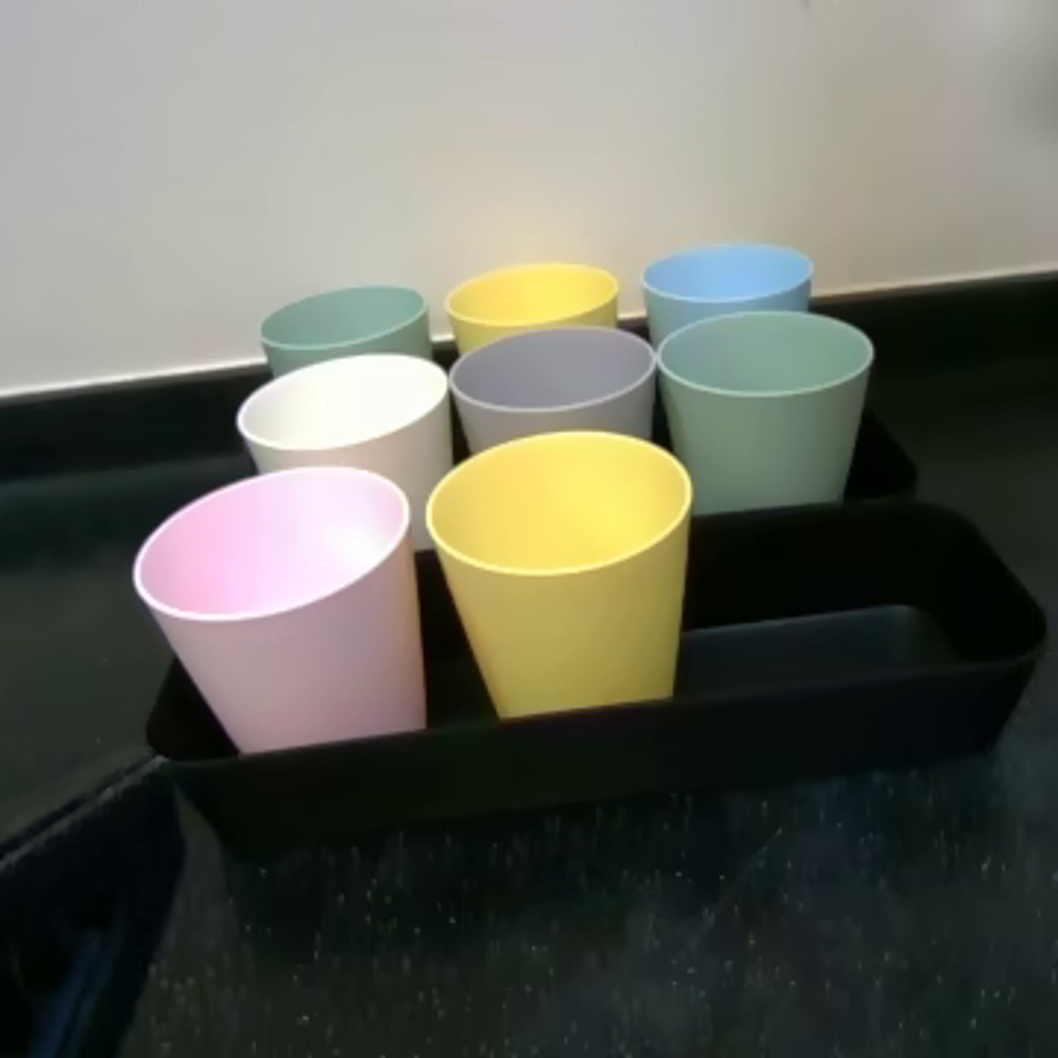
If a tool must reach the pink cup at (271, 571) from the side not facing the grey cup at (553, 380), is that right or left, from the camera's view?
left

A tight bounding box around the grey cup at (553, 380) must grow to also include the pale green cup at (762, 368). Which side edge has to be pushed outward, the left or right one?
right

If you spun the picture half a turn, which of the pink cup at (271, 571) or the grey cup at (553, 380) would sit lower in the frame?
the grey cup

